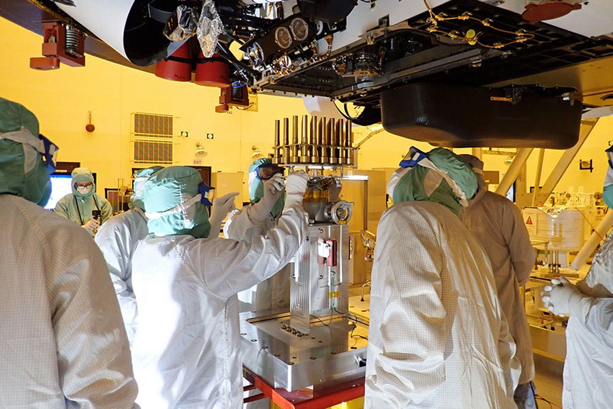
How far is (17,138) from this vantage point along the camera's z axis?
3.22 ft

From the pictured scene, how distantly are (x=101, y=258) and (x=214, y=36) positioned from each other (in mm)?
818

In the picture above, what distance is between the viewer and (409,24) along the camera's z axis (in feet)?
4.38

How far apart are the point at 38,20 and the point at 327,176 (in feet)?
4.57

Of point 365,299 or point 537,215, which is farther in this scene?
point 537,215

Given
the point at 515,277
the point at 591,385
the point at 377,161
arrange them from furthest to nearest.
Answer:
the point at 377,161, the point at 515,277, the point at 591,385

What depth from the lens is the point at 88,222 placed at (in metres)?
3.56

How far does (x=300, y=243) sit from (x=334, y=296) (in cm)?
40

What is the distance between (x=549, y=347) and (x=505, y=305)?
158 centimetres

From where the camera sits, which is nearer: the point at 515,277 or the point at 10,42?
the point at 515,277

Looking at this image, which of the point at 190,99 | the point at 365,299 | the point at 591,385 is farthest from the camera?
the point at 190,99

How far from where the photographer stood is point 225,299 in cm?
169

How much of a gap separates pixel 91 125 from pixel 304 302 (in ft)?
17.4

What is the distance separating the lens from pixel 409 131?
76.8 inches

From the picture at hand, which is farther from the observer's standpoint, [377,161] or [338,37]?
[377,161]

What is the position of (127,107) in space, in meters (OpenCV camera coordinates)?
(-2.68, -1.46, 6.36)

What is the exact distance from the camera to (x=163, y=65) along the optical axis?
2.04m

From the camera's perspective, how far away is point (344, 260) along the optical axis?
2008mm

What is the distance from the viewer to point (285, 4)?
1607 millimetres

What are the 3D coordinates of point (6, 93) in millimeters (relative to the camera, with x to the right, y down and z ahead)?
(-3827, -1420, 5410)

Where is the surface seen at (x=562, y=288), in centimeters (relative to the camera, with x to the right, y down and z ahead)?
(117, 38, 194)

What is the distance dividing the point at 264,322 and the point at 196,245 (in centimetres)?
70

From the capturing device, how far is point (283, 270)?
2.49m
